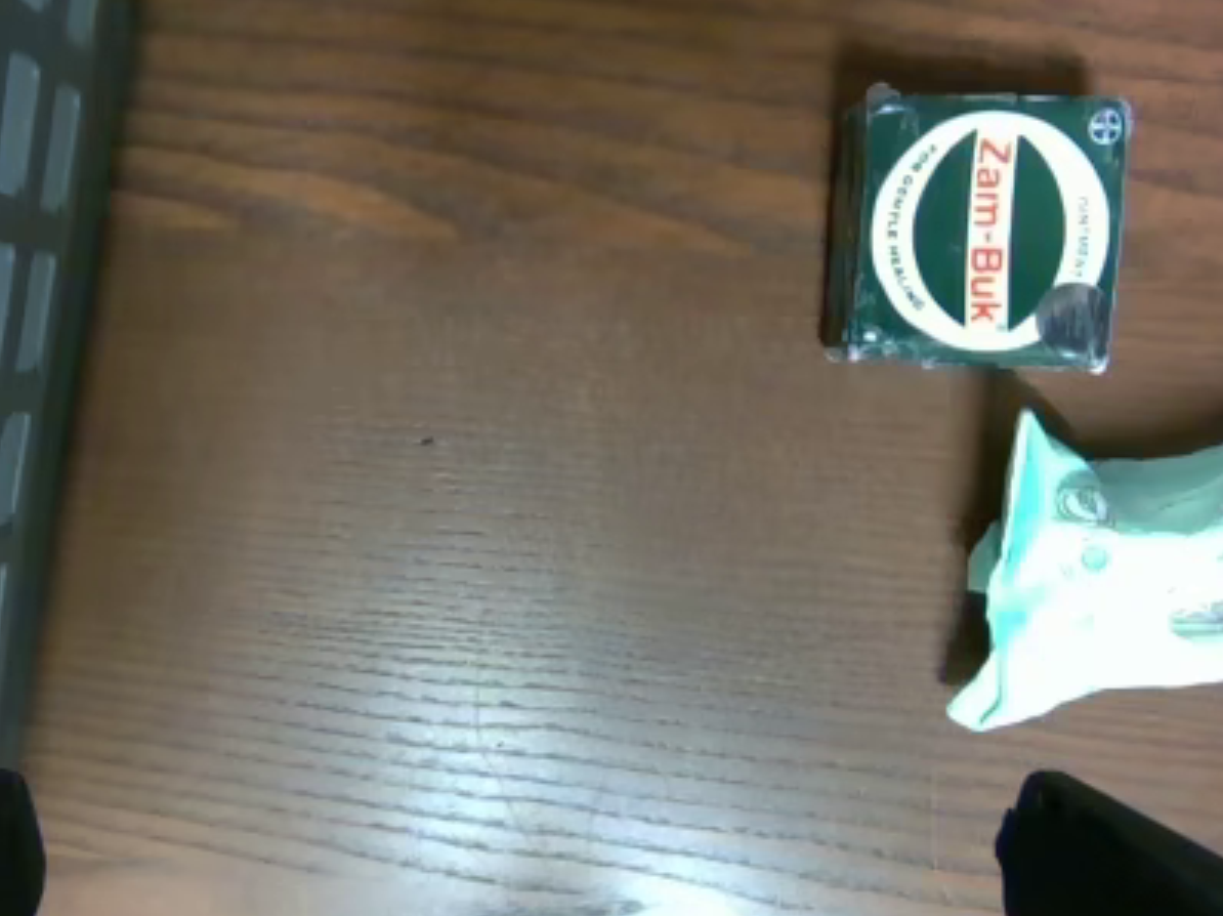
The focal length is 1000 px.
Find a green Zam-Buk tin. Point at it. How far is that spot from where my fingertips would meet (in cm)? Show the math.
Where the fingertips would meet: at (502, 832), depth ≈ 9.5 cm
Green Zam-Buk tin: at (978, 201), depth ≈ 23.3 cm
Ahead = object depth − fingertip depth = 23.3 − 9.5 = 13.8 cm
Right of the fingertips ≈ 11.0 cm
Down from the fingertips ≈ -9.9 cm
Total distance = √(ahead² + right² + down²) = √(13.8² + 11.0² + (-9.9)²) = 20.2 cm
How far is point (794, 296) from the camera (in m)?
0.26
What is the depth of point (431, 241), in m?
0.27
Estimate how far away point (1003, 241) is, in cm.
23.3
